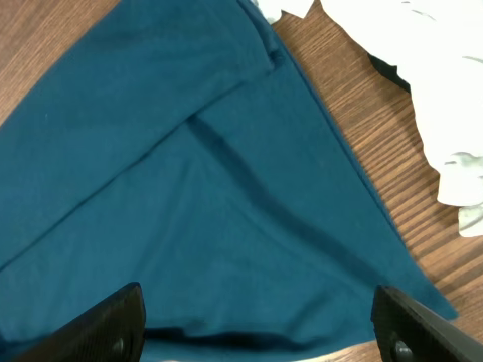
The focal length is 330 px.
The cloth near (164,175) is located 22.8 centimetres from the end effector's fingertips.
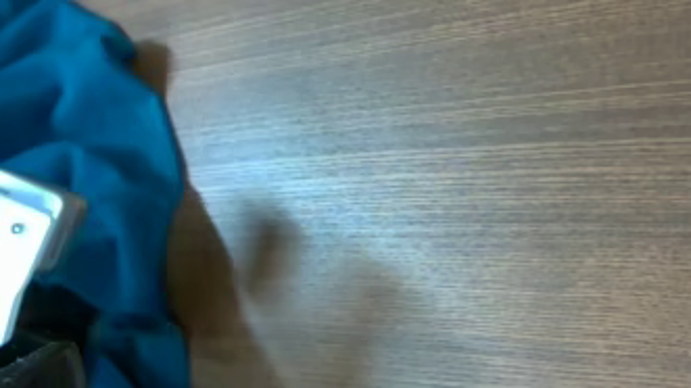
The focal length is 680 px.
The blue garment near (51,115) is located 43.8 centimetres from the end effector's fingertips.
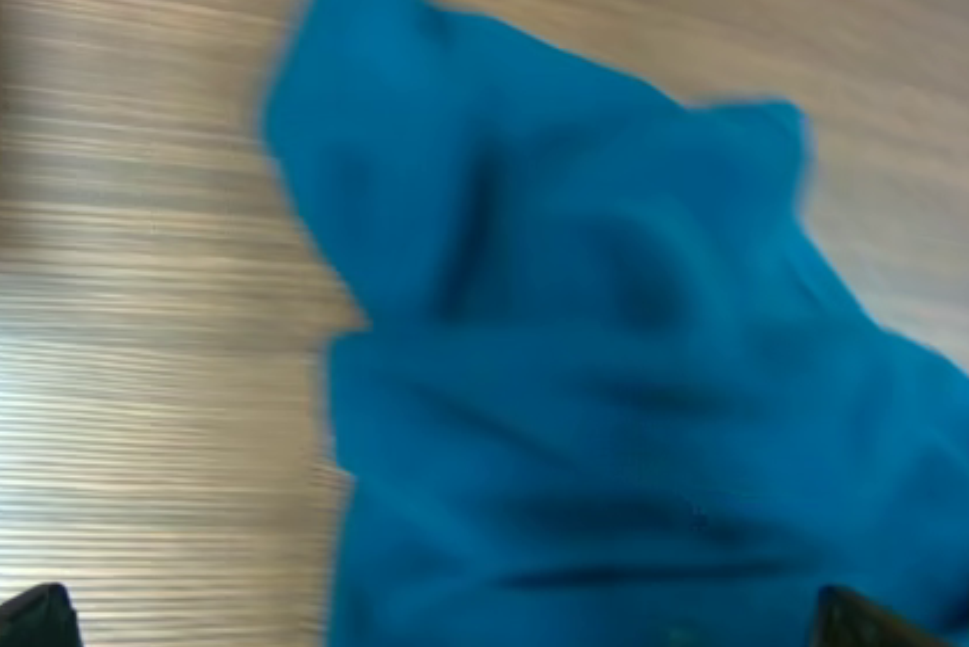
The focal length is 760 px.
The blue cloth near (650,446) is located 19.0 centimetres from the end effector's fingertips.
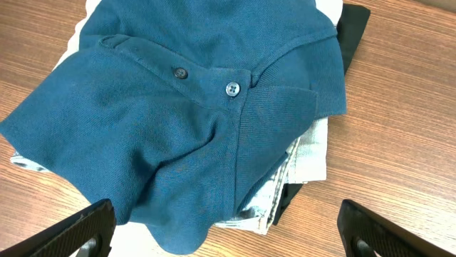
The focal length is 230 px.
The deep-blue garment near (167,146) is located 8.7 centimetres from the end effector's fingertips.
